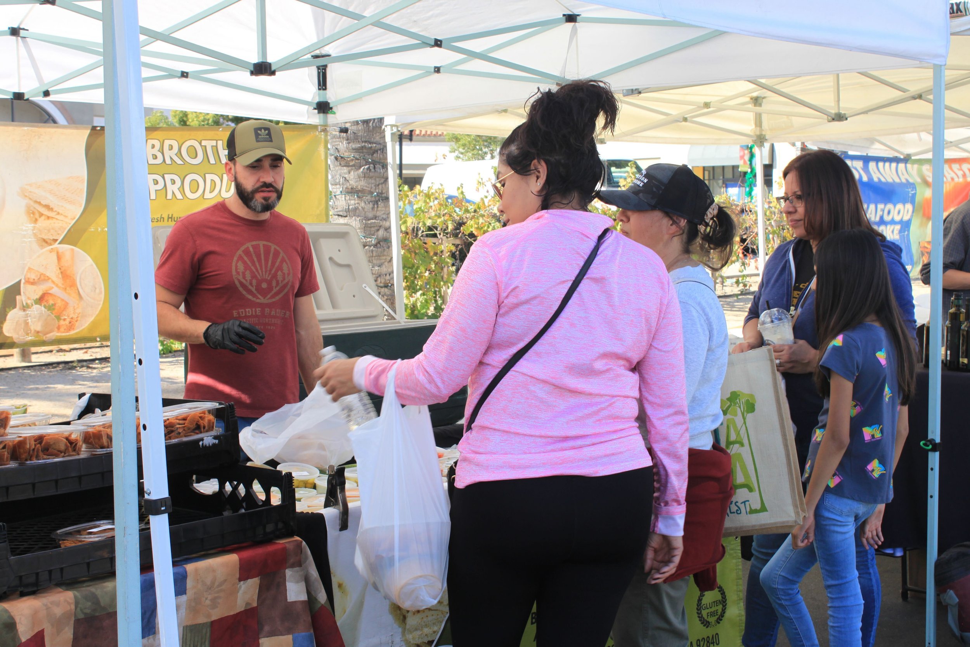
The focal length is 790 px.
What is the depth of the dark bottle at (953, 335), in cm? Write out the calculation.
Opposite edges: (959, 292), (950, 370)
Real size: about 32.2 cm
Size in pixels = sqrt((959 - 950)^2 + (370 - 292)^2) = 79 px
Depth = focal length * real size / size in pixels = 790 * 32.2 / 79 = 322.0 cm
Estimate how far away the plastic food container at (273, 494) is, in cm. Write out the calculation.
Opposite edges: (252, 488), (280, 498)
Real size: about 8.2 cm
Size in pixels = sqrt((280 - 252)^2 + (498 - 488)^2) = 30 px
Depth = focal length * real size / size in pixels = 790 * 8.2 / 30 = 215.9 cm
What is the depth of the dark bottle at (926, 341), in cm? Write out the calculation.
Opposite edges: (926, 322), (925, 368)
Real size: about 20.6 cm
Size in pixels = sqrt((926 - 925)^2 + (368 - 322)^2) = 46 px
Depth = focal length * real size / size in pixels = 790 * 20.6 / 46 = 353.8 cm
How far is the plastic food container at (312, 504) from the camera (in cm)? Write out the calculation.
Opposite edges: (296, 507), (324, 501)
Real size: about 7.7 cm
Size in pixels = sqrt((324 - 296)^2 + (507 - 501)^2) = 29 px
Depth = focal length * real size / size in pixels = 790 * 7.7 / 29 = 209.8 cm
